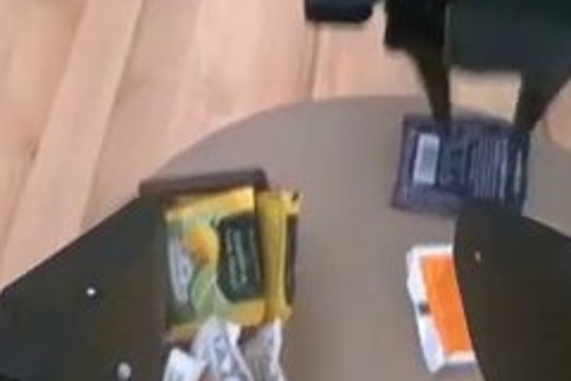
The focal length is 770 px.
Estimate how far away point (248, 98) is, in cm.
51.9
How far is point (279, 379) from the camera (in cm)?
34.6
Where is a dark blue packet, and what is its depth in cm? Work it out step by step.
Pixel: (462, 165)
Edges: (397, 163), (526, 170)
Span in pixels = sqrt((526 - 397)^2 + (170 - 163)^2) = 129 px
Real span: about 7.4 cm
Distance = focal length * real span / span in pixels = 770 * 7.4 / 129 = 44.2 cm
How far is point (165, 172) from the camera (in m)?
0.499
